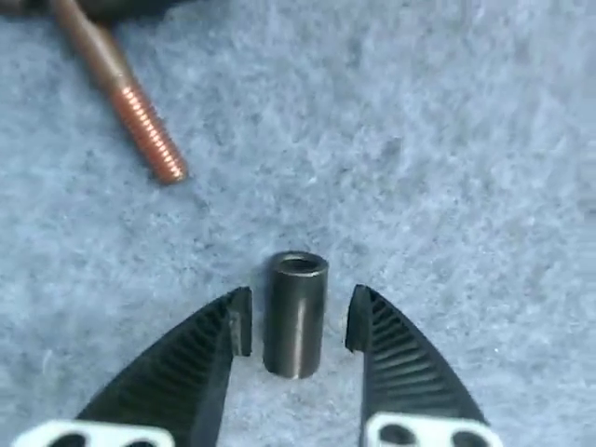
Say whether the bolt @ (127, 103) sits closer to the lens than pixel (568, 228) does.
Yes
Is the separation between pixel (208, 53) and the camera under 5 cm?
No
does pixel (330, 207) sit further than 7.3 cm away from the lens
Yes
Depth to pixel (512, 422), please. Measure in centimeters. Just the number.
15.4
